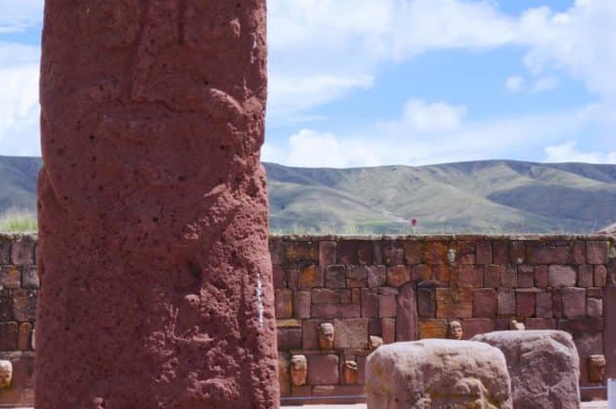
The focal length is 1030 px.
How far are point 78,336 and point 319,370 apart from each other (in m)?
9.58

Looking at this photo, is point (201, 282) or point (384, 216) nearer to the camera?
point (201, 282)

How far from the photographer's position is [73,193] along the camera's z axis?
3.68 metres

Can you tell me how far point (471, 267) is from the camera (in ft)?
44.8

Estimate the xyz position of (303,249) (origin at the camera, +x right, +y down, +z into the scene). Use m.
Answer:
(-0.06, 0.56, 13.08)

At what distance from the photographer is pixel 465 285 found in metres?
13.6

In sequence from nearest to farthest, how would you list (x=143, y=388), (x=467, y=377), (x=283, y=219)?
(x=143, y=388), (x=467, y=377), (x=283, y=219)

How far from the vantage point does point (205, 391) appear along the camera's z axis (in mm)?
3734

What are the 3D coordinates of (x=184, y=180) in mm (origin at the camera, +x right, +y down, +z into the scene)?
(-455, -86, 3766)

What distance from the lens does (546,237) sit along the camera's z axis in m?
13.9

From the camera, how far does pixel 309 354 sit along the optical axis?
13.0 metres

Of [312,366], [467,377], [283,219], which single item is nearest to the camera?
[467,377]

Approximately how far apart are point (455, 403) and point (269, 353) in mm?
1259

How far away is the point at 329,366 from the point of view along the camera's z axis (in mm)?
13062

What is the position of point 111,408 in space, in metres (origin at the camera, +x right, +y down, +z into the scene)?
(-0.70, 0.73, 3.65)

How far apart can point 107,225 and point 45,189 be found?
0.29 m

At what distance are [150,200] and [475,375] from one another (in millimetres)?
1910

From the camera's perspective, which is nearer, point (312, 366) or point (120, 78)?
point (120, 78)

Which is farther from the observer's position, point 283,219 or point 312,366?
point 283,219

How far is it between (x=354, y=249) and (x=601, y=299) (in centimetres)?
347

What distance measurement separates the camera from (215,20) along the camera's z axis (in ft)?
12.6

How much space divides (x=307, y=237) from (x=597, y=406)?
4280 mm

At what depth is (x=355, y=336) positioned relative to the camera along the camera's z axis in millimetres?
13151
